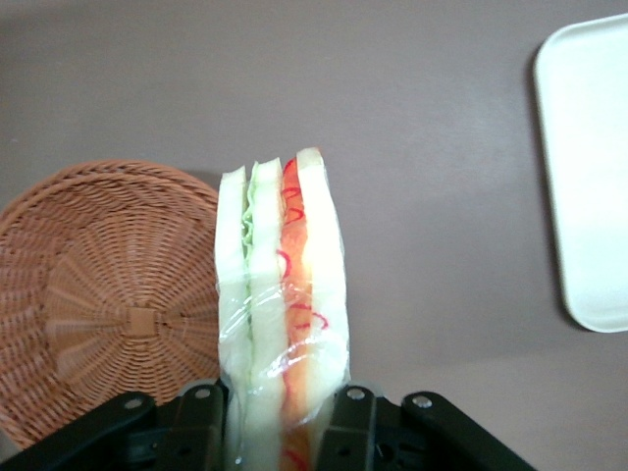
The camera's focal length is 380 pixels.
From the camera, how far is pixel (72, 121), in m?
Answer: Somewhere near 0.369 m.
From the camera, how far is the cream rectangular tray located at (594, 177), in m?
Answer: Somewhere near 0.332 m.
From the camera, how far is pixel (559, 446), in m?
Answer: Somewhere near 0.353 m.
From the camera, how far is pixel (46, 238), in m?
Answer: Somewhere near 0.347 m.
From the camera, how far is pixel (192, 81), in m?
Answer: Somewhere near 0.357 m.
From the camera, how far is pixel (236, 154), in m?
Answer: Somewhere near 0.358 m.
